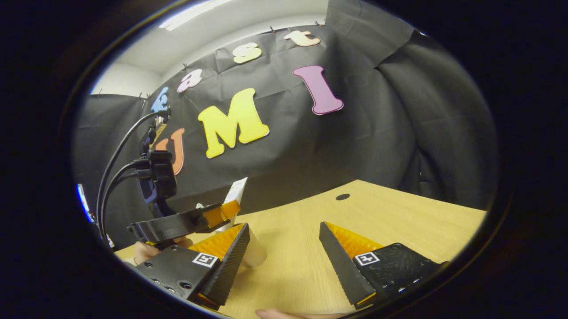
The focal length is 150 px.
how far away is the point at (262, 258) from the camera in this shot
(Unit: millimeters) I'd say 234 mm.
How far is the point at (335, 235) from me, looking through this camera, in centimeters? 10.9 cm or so.
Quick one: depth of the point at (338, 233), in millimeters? Somewhere near 111 mm.
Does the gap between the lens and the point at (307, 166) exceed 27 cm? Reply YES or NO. YES
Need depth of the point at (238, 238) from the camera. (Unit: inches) Maybe 4.2 in.
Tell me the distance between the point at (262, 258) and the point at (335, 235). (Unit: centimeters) roughly 21.7 cm
